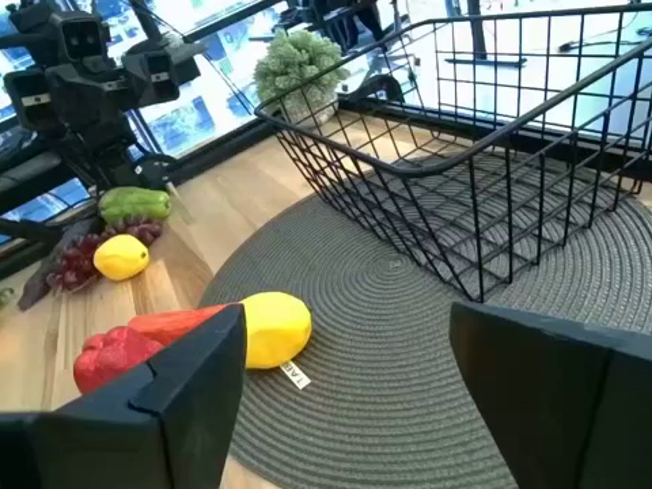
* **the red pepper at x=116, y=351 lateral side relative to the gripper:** Left.
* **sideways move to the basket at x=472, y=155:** 7.1 cm to the right.
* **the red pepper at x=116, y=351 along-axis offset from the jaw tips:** 15.6 cm.
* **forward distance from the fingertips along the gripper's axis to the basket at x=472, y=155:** 13.0 cm.
